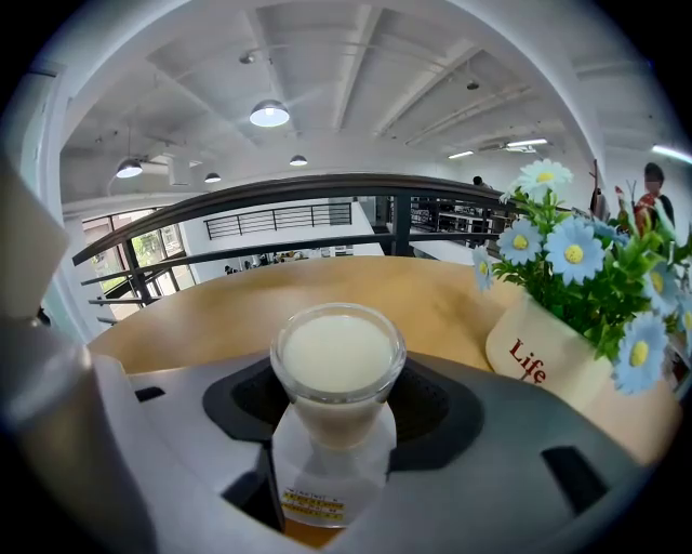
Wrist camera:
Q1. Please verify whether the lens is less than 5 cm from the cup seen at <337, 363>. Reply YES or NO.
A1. NO

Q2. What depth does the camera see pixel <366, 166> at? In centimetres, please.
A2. 498 cm

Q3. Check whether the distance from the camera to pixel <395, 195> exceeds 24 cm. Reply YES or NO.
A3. YES

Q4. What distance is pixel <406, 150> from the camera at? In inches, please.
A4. 190 in

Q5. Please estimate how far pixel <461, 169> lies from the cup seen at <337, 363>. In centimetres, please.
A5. 759 cm

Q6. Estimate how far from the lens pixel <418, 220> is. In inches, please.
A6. 187 in

